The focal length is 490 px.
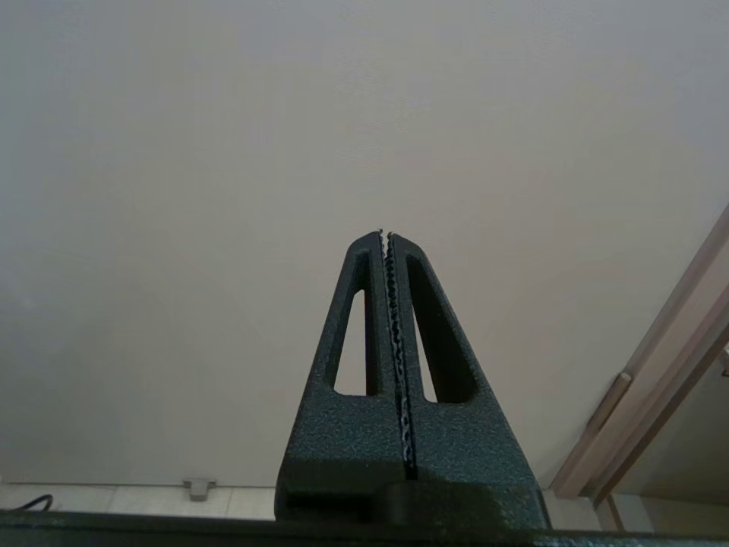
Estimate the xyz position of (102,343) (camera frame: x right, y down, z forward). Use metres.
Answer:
(-0.350, 0.094, 0.633)

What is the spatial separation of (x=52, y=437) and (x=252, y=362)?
40.9cm

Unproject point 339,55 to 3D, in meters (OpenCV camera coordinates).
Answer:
(-0.022, -0.185, 0.415)

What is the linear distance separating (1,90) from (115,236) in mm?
171

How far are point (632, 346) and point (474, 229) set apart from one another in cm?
28.4

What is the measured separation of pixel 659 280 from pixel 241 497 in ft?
2.323

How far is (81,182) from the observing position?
489 mm

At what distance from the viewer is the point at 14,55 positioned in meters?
0.412

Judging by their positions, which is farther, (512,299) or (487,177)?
(512,299)

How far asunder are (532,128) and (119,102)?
0.380m

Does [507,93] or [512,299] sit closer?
[507,93]

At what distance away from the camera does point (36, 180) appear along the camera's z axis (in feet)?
1.595

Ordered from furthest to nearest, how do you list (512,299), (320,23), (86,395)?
(86,395)
(512,299)
(320,23)

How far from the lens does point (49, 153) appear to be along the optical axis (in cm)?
46.9

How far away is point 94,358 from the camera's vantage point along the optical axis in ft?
2.139

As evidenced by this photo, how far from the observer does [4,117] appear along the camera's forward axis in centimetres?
44.6

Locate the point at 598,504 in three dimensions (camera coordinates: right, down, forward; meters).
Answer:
(0.397, 0.395, 0.852)

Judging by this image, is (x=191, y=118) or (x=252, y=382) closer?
(x=191, y=118)

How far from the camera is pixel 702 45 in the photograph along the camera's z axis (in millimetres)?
414

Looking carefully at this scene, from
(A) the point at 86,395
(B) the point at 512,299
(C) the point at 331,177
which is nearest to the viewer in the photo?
(C) the point at 331,177

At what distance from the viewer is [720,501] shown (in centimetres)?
83.0

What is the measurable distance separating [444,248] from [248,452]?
49.0 cm

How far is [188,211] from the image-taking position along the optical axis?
1.669 feet
